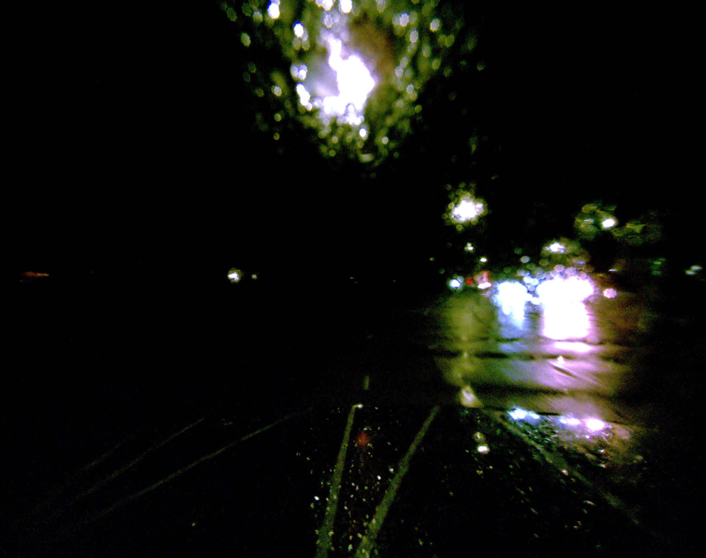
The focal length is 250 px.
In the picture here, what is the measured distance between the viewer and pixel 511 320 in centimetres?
984

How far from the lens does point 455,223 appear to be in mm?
35479

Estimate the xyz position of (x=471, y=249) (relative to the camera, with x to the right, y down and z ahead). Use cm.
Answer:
(1738, -478, 3666)

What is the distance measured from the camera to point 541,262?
227ft

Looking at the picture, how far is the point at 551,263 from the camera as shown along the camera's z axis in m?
67.7

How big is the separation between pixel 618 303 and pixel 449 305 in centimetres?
1146

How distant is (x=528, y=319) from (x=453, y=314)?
9.28ft

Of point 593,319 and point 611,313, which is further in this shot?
point 611,313

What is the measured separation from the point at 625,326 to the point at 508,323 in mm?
3561

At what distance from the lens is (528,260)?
43784 mm

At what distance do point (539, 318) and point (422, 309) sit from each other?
5.25m

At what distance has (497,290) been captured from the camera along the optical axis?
40.2m

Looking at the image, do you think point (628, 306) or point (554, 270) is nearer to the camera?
point (628, 306)

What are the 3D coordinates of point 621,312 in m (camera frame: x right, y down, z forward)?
(12.43, 1.42, 11.56)

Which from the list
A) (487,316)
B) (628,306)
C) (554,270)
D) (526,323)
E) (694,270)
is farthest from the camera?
(554,270)

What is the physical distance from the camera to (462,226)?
3504 cm

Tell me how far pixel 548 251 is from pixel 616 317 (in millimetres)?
72738

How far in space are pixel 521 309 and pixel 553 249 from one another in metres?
71.7

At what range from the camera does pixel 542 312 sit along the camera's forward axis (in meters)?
11.8

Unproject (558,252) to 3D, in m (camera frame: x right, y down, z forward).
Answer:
(54.93, -7.83, 66.62)

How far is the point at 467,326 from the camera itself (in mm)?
8697

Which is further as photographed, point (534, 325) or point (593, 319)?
point (593, 319)

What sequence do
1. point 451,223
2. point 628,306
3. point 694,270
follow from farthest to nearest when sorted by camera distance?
1. point 694,270
2. point 451,223
3. point 628,306
